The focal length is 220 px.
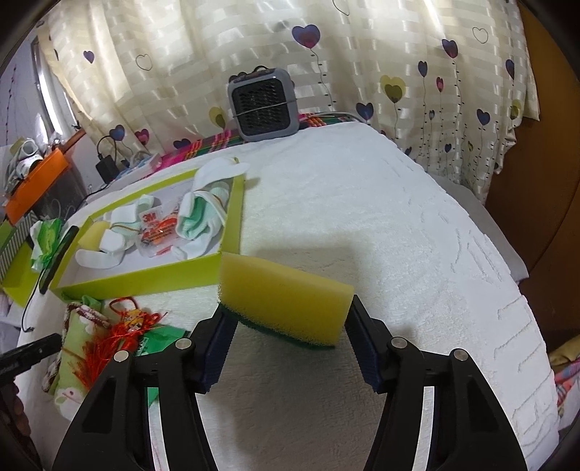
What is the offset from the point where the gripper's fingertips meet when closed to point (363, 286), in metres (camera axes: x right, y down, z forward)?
(0.050, -0.007, 0.014)

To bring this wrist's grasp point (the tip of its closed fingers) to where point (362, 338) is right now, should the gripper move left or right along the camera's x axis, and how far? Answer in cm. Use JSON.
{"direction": "right", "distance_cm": 2.9}

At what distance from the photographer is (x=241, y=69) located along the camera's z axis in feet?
1.21

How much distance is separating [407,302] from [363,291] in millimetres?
32

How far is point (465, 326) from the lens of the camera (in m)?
0.10

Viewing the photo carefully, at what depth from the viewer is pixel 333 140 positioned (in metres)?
0.30

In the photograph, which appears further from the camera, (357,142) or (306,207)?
(357,142)

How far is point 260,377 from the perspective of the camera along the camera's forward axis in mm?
113

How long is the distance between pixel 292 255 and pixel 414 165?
19.7cm

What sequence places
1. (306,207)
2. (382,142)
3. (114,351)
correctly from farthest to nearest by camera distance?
(382,142)
(306,207)
(114,351)

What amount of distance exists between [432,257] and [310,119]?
16.58 inches

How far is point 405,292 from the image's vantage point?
0.13m

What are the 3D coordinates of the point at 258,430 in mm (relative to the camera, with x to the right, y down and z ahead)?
(-17, 104, 90)

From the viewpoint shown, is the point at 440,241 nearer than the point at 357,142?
Yes

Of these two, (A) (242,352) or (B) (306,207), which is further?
(B) (306,207)

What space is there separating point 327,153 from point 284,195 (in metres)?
0.10

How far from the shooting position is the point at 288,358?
11.9 centimetres

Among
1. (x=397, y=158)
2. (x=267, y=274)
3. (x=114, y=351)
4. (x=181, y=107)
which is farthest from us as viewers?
(x=181, y=107)

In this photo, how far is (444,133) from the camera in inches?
20.32

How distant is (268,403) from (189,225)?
6.01 inches

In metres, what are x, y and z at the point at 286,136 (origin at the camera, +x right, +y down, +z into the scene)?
(-0.003, -0.194, 0.372)

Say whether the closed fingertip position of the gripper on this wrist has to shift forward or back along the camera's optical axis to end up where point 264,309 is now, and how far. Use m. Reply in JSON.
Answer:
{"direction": "back", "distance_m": 0.043}

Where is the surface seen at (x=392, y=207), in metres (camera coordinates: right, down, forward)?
(0.097, -0.033, 0.190)

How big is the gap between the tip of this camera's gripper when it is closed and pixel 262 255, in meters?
0.06

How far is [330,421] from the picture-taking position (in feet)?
0.29

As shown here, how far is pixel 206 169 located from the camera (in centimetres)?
22.5

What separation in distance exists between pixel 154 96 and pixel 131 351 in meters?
0.53
